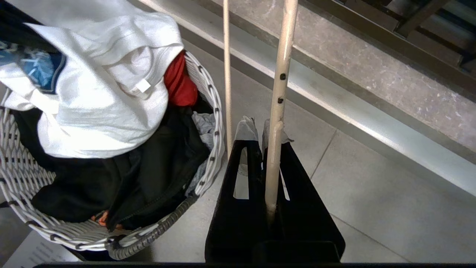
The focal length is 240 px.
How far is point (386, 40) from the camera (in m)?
0.43
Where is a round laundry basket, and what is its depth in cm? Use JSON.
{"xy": [84, 235], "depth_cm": 35.3}
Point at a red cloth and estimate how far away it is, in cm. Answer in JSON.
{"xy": [180, 86], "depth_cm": 41.0}
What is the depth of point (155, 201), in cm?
33.8
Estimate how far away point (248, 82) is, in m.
0.77
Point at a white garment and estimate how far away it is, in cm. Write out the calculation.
Position in the image: (121, 49)
Edge pixels: (87, 23), (101, 157)
Span in the image = √((101 - 87)² + (157 - 23)²) = 135 px
Real span ≈ 17.3 cm
Distance = focal length × real span / span in the image = 240 × 17.3 / 135 = 30.8 cm
